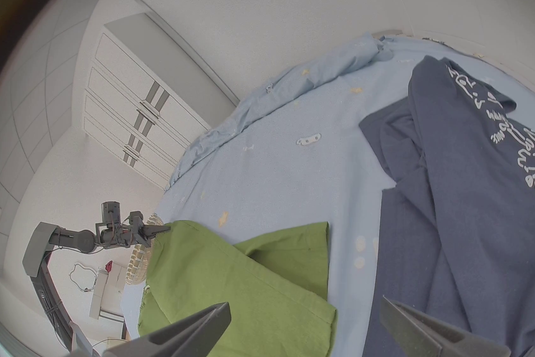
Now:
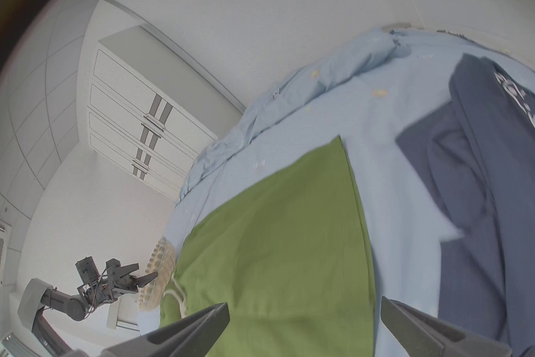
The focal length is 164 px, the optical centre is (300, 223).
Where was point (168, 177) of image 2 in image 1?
[158, 165]
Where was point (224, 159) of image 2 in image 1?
[216, 147]
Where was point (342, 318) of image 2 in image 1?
[301, 246]
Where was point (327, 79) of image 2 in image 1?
[315, 78]
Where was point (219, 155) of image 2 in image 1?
[212, 142]
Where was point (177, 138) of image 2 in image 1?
[171, 126]
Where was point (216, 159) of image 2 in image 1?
[209, 146]
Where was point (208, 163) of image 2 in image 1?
[201, 150]
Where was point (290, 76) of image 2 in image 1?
[283, 73]
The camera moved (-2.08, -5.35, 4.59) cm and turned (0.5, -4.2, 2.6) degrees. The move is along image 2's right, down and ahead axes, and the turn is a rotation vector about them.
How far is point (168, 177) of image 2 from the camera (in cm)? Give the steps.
In image 1: (158, 165)
Lens distortion: too large to triangulate
Depth by eye ≈ 160.9 cm
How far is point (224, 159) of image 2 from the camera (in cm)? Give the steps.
In image 1: (216, 147)
Lens distortion: too large to triangulate
Depth by eye ≈ 67.7 cm
